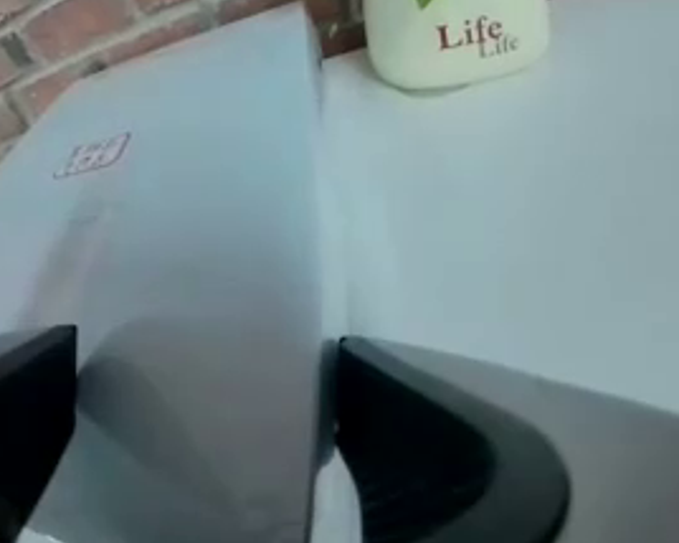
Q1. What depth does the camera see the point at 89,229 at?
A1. about 11.2cm

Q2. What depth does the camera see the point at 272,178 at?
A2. about 11.5cm

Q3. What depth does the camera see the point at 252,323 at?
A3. about 9.9cm

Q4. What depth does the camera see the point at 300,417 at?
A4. about 8.6cm

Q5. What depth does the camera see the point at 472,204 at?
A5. about 19.3cm

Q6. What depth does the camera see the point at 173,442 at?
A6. about 8.4cm

